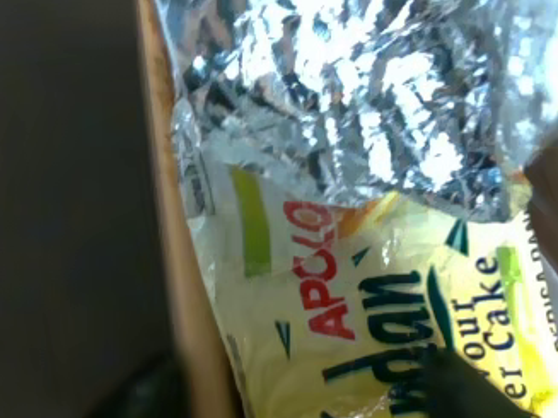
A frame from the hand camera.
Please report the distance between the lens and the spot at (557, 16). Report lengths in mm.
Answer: 71
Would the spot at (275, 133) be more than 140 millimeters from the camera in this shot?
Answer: no
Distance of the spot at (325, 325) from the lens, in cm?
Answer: 8.2
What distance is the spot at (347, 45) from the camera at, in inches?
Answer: 2.9
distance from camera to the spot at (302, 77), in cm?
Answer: 7.5
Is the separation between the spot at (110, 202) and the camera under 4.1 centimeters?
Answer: no
